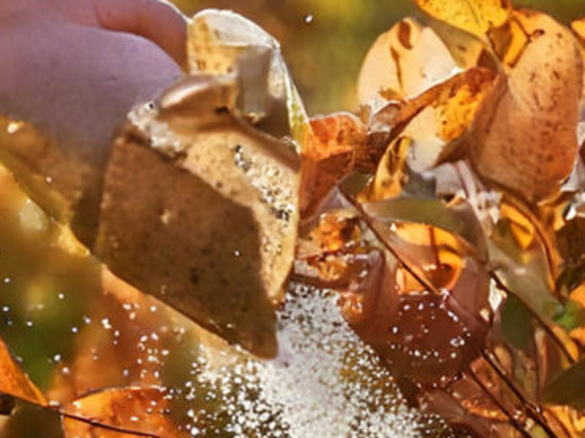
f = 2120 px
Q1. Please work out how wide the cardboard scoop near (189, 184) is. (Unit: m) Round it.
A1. I'd say 0.11 m.

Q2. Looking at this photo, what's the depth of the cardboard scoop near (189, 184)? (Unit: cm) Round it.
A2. It's about 80 cm away.

